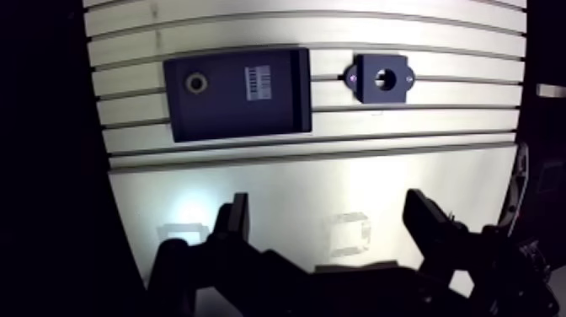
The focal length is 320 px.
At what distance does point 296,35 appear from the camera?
1.486 ft

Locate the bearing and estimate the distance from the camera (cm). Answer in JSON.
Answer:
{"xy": [195, 83], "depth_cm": 46.4}

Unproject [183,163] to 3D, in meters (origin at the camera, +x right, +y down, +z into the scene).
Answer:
(-0.144, 0.002, 0.520)

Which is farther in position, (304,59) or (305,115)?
(305,115)

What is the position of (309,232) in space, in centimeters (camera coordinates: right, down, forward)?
(7.0, 12.7, 57.5)

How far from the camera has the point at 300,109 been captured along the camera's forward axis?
47.3cm

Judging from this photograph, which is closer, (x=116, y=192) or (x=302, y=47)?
(x=302, y=47)

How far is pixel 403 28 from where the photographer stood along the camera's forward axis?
0.451 metres

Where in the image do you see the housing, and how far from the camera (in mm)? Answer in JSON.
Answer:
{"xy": [382, 79], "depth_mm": 481}

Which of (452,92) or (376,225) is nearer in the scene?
(452,92)

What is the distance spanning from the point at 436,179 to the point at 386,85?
212 millimetres

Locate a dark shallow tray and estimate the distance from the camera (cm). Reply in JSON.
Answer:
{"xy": [228, 118], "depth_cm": 49.0}

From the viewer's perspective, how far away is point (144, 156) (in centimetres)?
51.4

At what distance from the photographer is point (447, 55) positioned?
0.469 meters

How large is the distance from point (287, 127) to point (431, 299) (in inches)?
16.75

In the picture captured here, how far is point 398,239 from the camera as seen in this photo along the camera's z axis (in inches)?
23.49

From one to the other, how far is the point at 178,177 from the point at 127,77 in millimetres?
182

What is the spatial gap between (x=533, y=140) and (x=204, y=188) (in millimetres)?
2153

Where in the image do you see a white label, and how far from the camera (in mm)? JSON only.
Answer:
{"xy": [259, 83], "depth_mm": 471}

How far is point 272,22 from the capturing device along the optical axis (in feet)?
1.454

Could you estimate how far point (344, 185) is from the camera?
1.777ft
